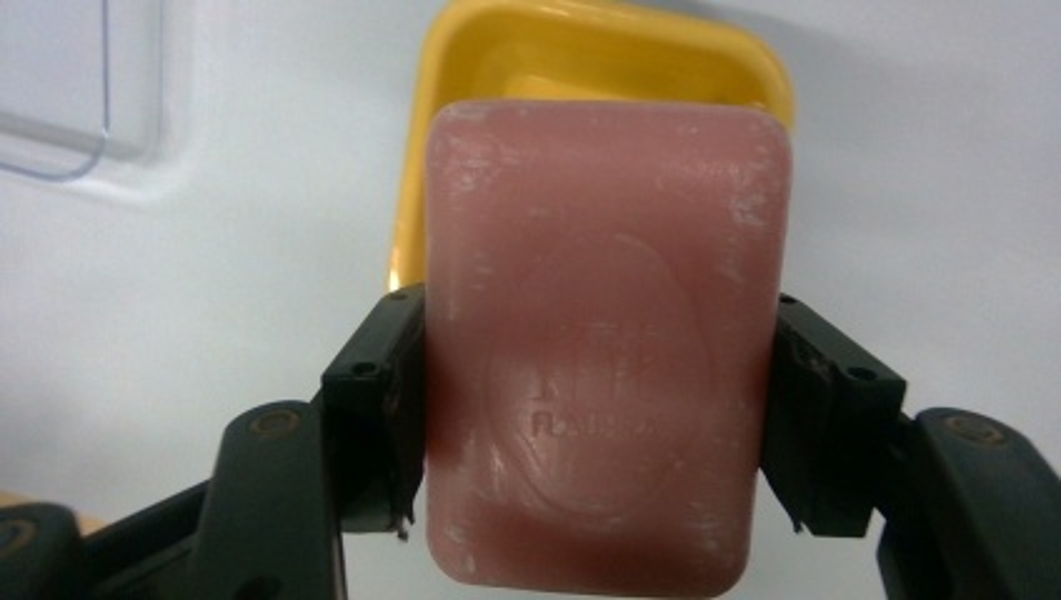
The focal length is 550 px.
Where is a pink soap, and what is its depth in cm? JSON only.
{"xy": [609, 203], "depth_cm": 6.5}
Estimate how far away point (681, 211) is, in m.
0.065
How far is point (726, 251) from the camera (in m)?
0.066
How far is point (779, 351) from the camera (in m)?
0.075
